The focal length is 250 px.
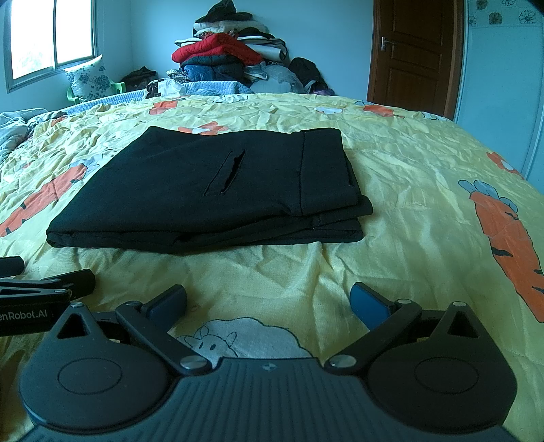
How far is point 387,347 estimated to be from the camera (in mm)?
62

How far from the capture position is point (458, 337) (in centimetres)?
5.5

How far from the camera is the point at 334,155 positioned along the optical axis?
8.90 inches

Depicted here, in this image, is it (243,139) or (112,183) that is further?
(243,139)

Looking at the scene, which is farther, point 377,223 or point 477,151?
point 477,151

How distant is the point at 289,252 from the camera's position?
171 millimetres

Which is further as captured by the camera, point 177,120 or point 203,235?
point 177,120

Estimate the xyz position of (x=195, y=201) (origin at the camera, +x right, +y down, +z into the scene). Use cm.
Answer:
(-5.6, -2.0, 18.1)

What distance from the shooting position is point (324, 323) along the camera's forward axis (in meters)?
0.127

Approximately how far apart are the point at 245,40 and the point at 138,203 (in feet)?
6.643

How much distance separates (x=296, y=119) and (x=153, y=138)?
0.257 meters

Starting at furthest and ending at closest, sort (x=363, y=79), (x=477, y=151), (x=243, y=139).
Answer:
1. (x=363, y=79)
2. (x=477, y=151)
3. (x=243, y=139)

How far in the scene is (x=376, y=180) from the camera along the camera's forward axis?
9.73 inches

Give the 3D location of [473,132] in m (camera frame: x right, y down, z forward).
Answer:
(0.974, -0.468, 0.863)

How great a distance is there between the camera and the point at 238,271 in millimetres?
157

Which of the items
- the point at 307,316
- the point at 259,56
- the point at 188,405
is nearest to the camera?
the point at 188,405

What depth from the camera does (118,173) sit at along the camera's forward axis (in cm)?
22.8

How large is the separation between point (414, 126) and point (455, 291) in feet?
1.391

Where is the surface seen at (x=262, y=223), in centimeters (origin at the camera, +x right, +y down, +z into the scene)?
(-0.6, -0.4, 17.2)

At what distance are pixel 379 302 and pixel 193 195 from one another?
150 millimetres

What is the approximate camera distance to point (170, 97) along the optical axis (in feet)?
2.349

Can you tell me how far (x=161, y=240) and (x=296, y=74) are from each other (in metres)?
2.222

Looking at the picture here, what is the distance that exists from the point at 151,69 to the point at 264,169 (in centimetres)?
294.9
